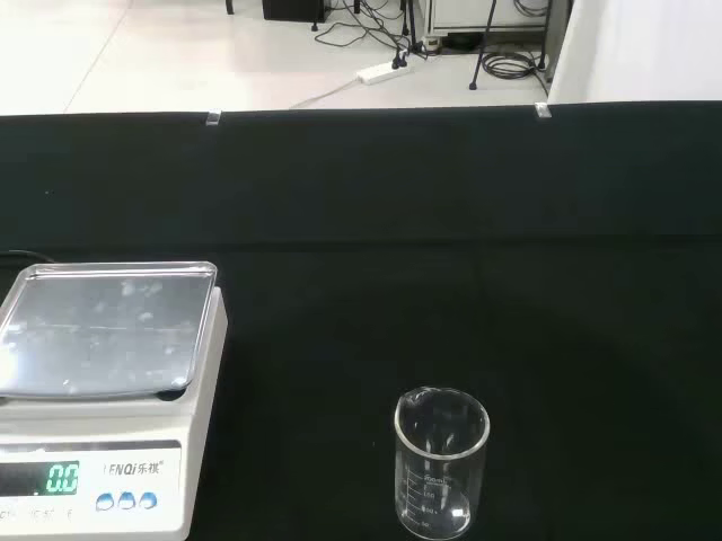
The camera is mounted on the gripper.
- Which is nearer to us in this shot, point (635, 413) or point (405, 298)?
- Point (635, 413).
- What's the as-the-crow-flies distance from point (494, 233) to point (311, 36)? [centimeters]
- Approx. 272.2 centimeters.
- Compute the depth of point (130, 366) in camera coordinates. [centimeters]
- Approx. 56.6 centimeters.
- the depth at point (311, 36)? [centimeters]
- Approx. 329.1 centimeters.
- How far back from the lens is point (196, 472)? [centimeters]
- Approx. 55.3 centimeters.
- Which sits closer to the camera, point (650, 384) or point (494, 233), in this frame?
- Point (650, 384).
